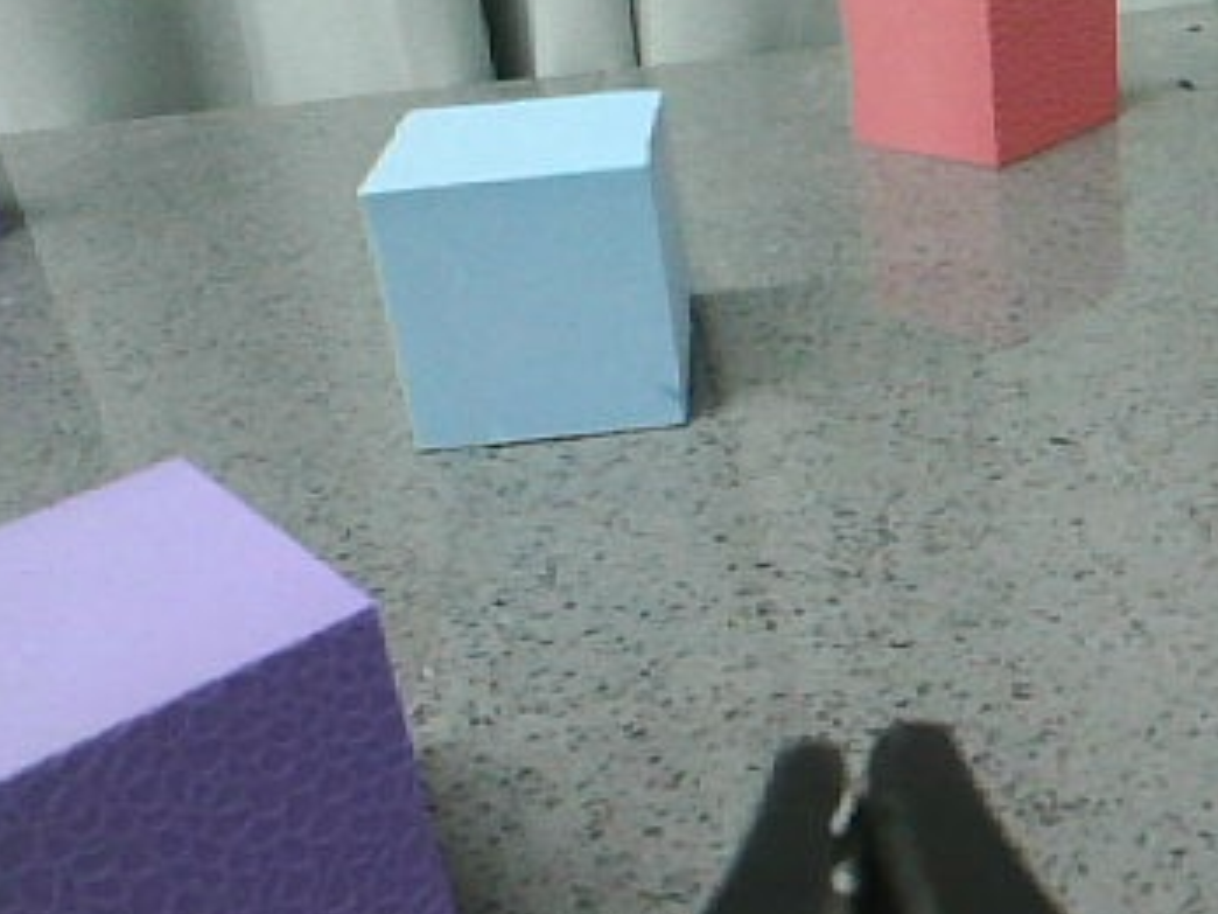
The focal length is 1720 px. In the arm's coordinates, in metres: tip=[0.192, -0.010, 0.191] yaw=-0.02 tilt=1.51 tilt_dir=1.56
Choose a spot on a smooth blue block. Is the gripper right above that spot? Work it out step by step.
Smooth blue block: at (516, 215)
Spot straight below the gripper: below the picture
Offset right in the picture: about -0.078 m
Offset up in the picture: about 0.248 m
Picture right, in the arm's axes = (cos(yaw), sin(yaw)) = (cos(-0.02), sin(-0.02)) = (1.000, -0.020)
Picture up, in the arm's axes = (-sin(yaw), cos(yaw)) = (0.020, 1.000)
Move = offset right * picture right + offset up * picture up = -0.078 * (1.000, -0.020) + 0.248 * (0.020, 1.000) = (-0.073, 0.250) m
Goal = tip + move = (0.192, -0.010) + (-0.073, 0.250) = (0.119, 0.240) m
Length of the move = sqrt((-0.073)^2 + 0.250^2) = 0.260 m
Lined up (within 0.02 m)? 0.260 >= 0.02, so no
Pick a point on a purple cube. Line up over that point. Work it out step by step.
Purple cube: at (85, 765)
Spot straight below the gripper: below the picture
Offset right in the picture: about -0.089 m
Offset up in the picture: about 0.059 m
Picture right, in the arm's axes = (cos(yaw), sin(yaw)) = (cos(-0.02), sin(-0.02)) = (1.000, -0.020)
Picture up, in the arm's axes = (-sin(yaw), cos(yaw)) = (0.020, 1.000)
Move = offset right * picture right + offset up * picture up = -0.089 * (1.000, -0.020) + 0.059 * (0.020, 1.000) = (-0.088, 0.061) m
Goal = tip + move = (0.192, -0.010) + (-0.088, 0.061) = (0.104, 0.051) m
Length of the move = sqrt((-0.088)^2 + 0.061^2) = 0.107 m
Lined up already (within 0.02 m)? 0.107 >= 0.02, so no
